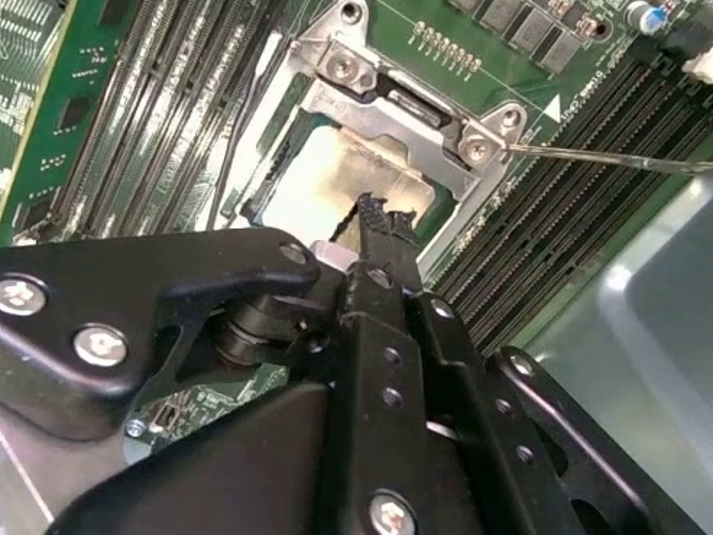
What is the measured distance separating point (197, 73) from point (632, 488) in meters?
0.143

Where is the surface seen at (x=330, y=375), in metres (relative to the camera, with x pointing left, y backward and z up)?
(0.004, -0.093, -0.017)

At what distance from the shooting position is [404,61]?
16.2cm

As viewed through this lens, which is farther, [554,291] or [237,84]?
[554,291]

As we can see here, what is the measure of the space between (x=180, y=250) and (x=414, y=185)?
3.77 inches

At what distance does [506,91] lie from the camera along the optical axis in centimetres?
16.8

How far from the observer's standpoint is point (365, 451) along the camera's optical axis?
0.069m

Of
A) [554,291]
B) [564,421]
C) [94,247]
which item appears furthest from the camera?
[554,291]

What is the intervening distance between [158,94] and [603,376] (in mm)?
160

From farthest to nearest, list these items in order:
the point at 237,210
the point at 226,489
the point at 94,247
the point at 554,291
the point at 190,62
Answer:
1. the point at 554,291
2. the point at 237,210
3. the point at 190,62
4. the point at 94,247
5. the point at 226,489

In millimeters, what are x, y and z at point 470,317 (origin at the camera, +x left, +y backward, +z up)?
(-41, -209, -18)

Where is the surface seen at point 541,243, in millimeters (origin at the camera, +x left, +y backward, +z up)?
(-62, -194, 8)

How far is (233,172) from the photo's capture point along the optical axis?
17.5 centimetres

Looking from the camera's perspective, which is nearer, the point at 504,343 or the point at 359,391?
the point at 359,391

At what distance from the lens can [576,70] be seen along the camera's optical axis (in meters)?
0.165

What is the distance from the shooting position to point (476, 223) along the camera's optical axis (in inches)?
7.43

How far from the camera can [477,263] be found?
7.77 inches

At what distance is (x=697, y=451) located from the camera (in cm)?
14.7

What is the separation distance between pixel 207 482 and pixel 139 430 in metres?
0.190

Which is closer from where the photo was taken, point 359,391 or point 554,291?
point 359,391

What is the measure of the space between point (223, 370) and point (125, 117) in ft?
0.314

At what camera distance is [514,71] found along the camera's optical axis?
16.5 cm

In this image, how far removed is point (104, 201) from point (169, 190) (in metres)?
0.021
